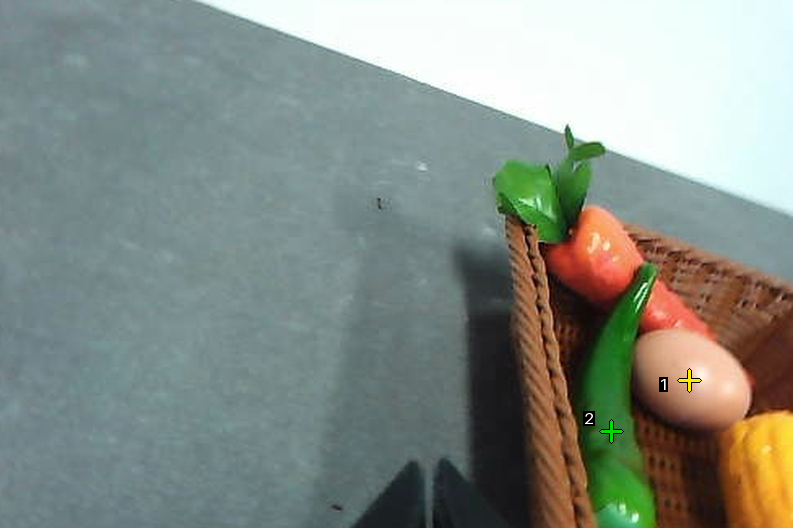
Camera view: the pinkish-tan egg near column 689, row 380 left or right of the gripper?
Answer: Right.
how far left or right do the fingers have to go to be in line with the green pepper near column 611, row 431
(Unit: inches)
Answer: 2.8in to the right.
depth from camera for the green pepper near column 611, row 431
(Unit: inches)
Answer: 11.7in.
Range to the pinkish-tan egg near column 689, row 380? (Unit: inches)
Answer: 13.6in.
